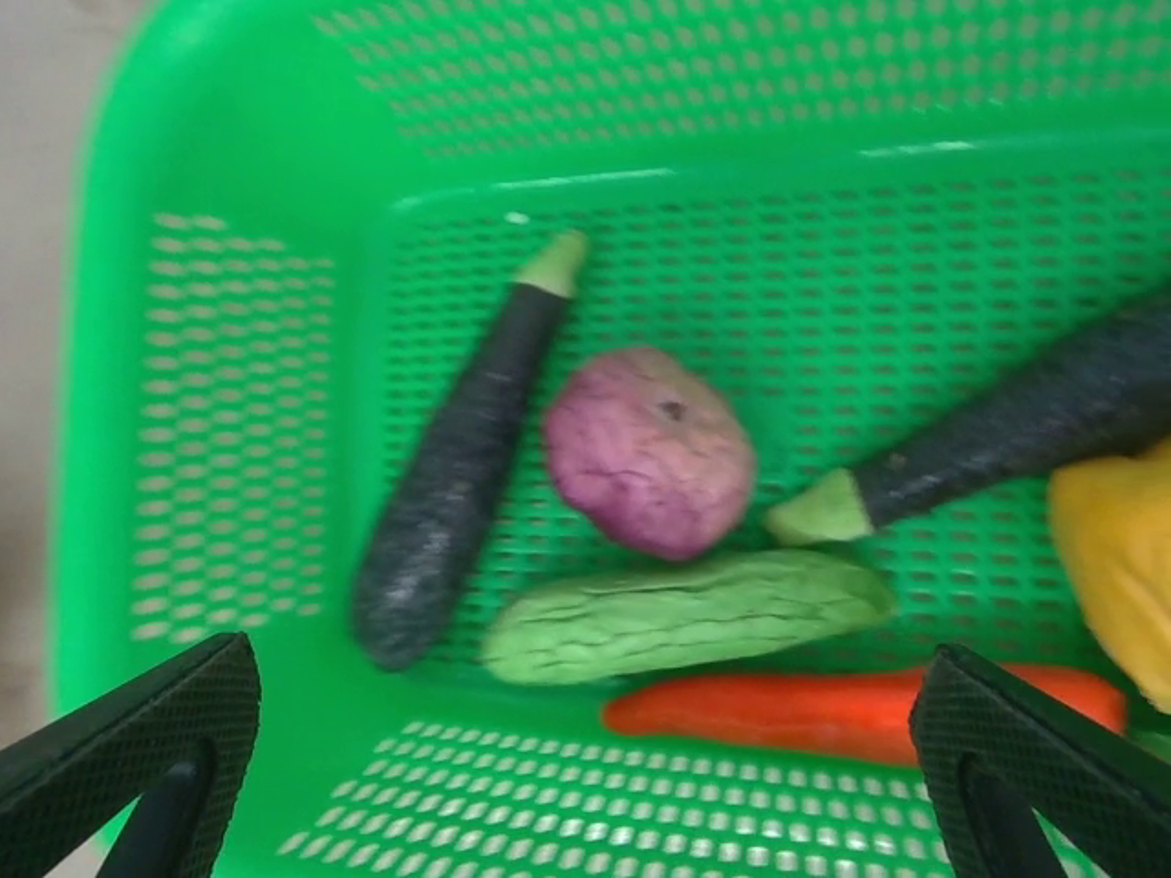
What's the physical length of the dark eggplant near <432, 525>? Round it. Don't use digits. sixteen centimetres
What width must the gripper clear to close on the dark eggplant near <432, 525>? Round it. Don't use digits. three centimetres
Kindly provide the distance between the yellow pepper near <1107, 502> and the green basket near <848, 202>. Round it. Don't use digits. twelve centimetres
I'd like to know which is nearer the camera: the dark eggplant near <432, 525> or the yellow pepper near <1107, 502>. the yellow pepper
